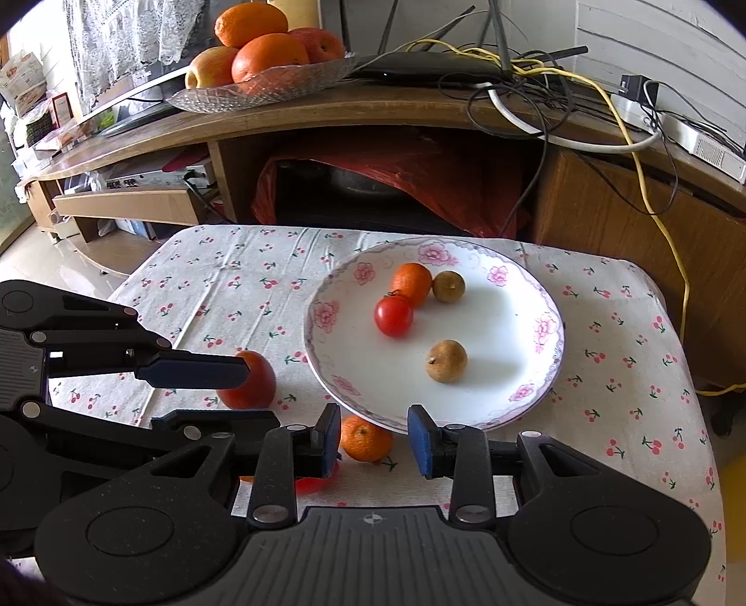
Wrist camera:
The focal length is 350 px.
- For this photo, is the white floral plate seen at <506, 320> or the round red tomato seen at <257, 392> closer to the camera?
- the round red tomato
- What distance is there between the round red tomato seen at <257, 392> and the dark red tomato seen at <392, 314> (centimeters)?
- approximately 10.6 centimeters
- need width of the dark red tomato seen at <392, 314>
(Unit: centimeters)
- approximately 2.8 centimeters
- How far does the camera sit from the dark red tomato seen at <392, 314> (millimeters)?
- approximately 245 millimeters
